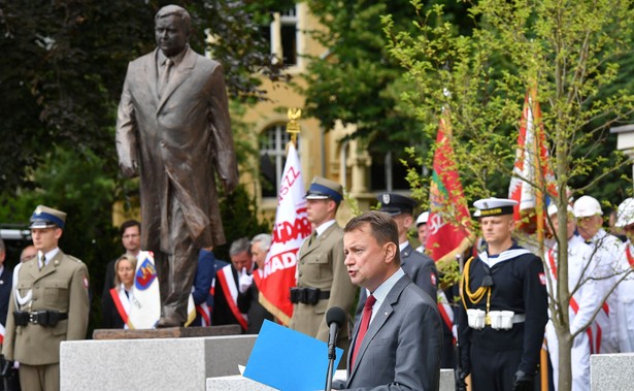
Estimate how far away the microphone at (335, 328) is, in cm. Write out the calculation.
Edges: (334, 306), (334, 359)
Real size parallel to the image plane ≈ 22.6 cm
Size in the image = 359 − 306 = 53 px
Focal length ≈ 1380 px
Distance = focal length × real size ÷ size in the image = 1380 × 22.6 ÷ 53 = 588.5 cm
